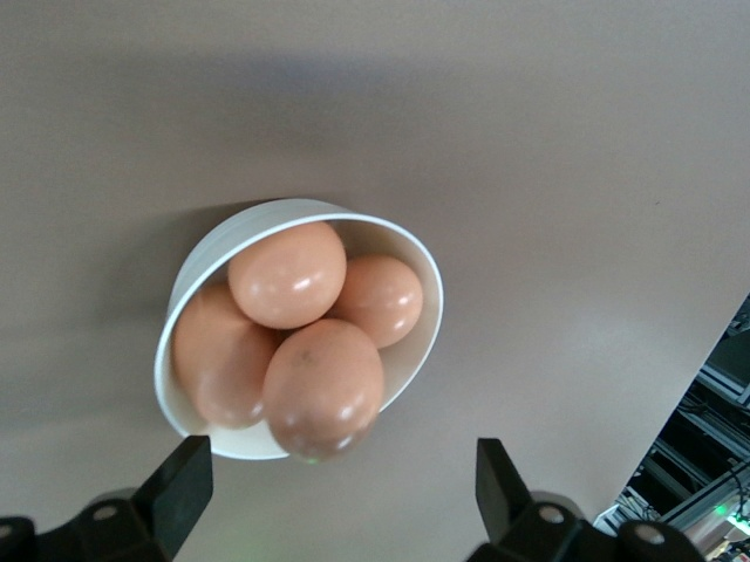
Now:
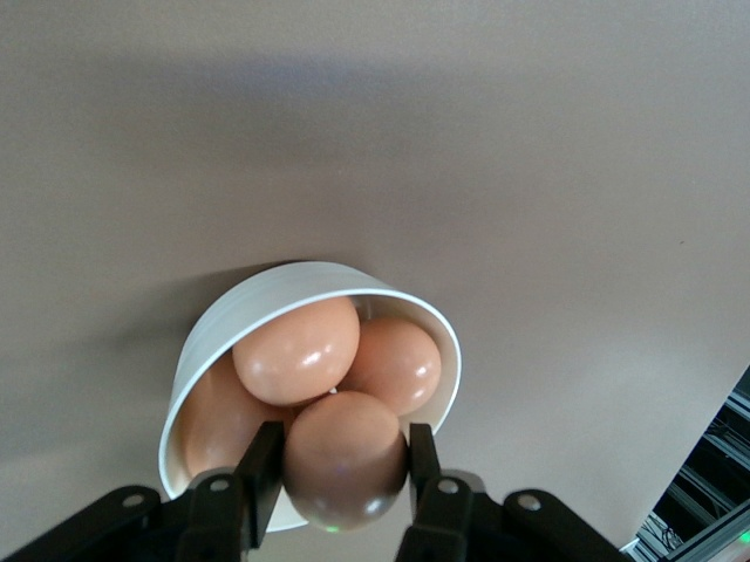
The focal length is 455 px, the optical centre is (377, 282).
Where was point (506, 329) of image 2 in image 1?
[487, 281]
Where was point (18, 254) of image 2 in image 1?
[18, 177]
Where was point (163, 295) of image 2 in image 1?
[157, 227]
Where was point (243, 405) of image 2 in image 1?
[234, 325]
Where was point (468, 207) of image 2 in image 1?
[449, 155]
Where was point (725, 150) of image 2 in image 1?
[697, 112]
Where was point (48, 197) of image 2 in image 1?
[47, 120]
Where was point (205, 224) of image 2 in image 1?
[198, 157]
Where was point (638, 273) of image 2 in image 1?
[614, 232]
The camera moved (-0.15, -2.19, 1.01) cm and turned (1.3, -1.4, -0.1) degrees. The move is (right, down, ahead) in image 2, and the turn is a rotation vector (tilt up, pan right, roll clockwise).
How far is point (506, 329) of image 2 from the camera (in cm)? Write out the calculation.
Same point in image 1: (487, 281)
Lens distortion: small
With the camera's turn undone = (487, 281) rotated by (-1.3, 1.4, 0.1) degrees = (499, 292)
Disparity in y = 292 - 329 = -37 px
Pixels from centre = 292 - 282 = 10 px
Depth = (focal length · move down - pixels from centre · move ahead) / disparity = (455 · (-2.19) - 10 · 1.01) / (-37) = (-996.45 - 10.1) / (-37) = -1006.55 / (-37) = 27.2 cm
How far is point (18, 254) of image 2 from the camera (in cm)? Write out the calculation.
Same point in image 1: (18, 177)
Lens distortion: small
With the camera's turn undone = (18, 177) rotated by (-1.3, 1.4, 0.1) degrees = (38, 189)
Disparity in y = 189 - 254 = -65 px
Pixels from centre = 189 - 282 = -93 px
Depth = (focal length · move down - pixels from centre · move ahead) / disparity = (455 · (-2.19) - (-93) · 1.01) / (-65) = (-996.45 - (-93.93)) / (-65) = -902.52 / (-65) = 13.9 cm
